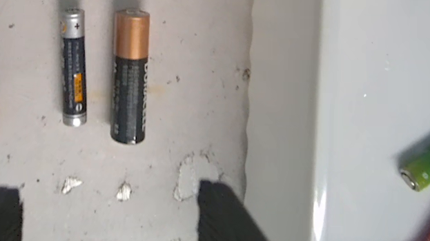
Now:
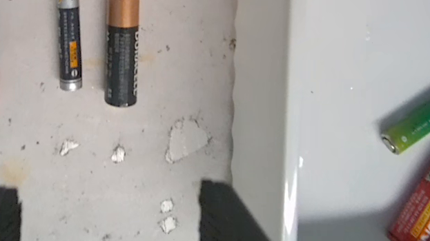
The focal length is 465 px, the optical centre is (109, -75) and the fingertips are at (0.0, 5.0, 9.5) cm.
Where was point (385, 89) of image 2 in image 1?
[405, 121]
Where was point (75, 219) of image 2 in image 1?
out of view
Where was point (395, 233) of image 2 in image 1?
out of view
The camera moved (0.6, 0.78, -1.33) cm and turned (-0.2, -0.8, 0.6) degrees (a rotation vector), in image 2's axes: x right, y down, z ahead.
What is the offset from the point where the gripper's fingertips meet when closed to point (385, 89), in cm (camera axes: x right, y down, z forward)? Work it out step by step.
Match in image 1: (405, 121)
Lens distortion: small
Without the rotation = (405, 121) rotated by (0.2, 0.8, -0.6) degrees = (416, 118)
Shift in x = 416 - 385 = 31 px
Pixels from centre = 416 - 109 = 307 px
Depth = (focal length * move right - pixels from centre * move ahead) / shift = (465 * 0.6 - 307 * (-1.33)) / 31 = (279 - (-408.31)) / 31 = 687.31 / 31 = 22.2 cm
Right of the camera: about 13.2 cm
Down from the camera: about 7.3 cm
Offset = (right, down, depth) - fingertips = (13.2, 7.3, 22.2) - (0.0, 5.0, 9.5) = (13.2, 2.3, 12.7) cm
If I closed now, would that point be between the fingertips? no
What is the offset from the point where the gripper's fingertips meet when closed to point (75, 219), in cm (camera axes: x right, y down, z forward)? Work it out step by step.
Match in image 1: out of view, so can't triangulate
Estimated depth: about 20.6 cm
Right of the camera: about -1.5 cm
Down from the camera: about 12.2 cm
Offset = (right, down, depth) - fingertips = (-1.5, 12.2, 20.6) - (0.0, 5.0, 9.5) = (-1.5, 7.2, 11.1) cm
If I closed now, would that point be between the fingertips? no
